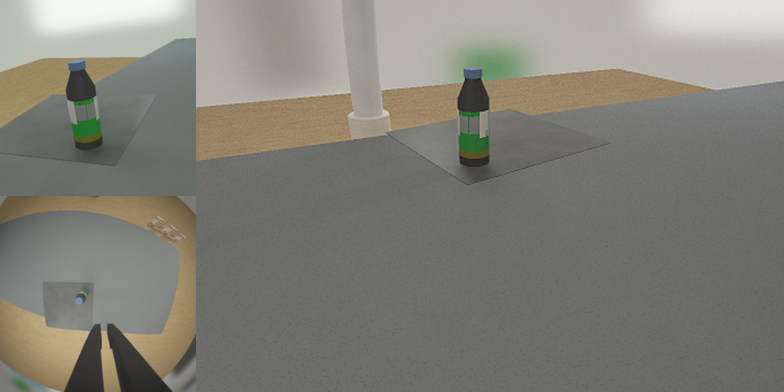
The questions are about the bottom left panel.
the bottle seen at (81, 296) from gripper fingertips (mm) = 303
